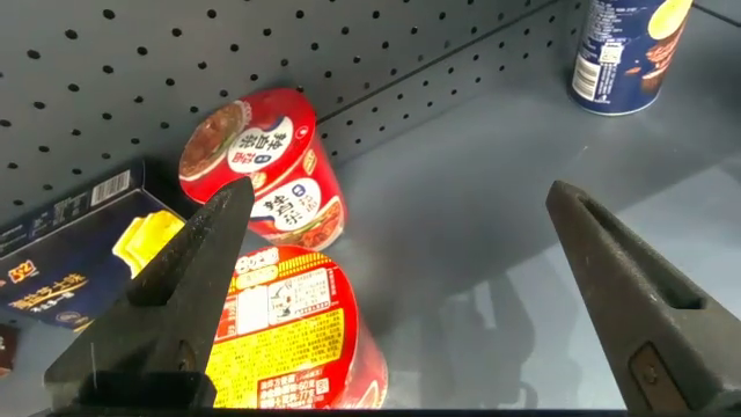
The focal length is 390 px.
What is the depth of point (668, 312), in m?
0.074
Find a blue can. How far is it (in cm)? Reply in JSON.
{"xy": [633, 28], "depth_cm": 24.3}
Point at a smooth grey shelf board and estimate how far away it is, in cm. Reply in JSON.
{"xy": [448, 255], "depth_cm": 27.8}
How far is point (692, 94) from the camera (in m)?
0.295
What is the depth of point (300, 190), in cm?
24.6
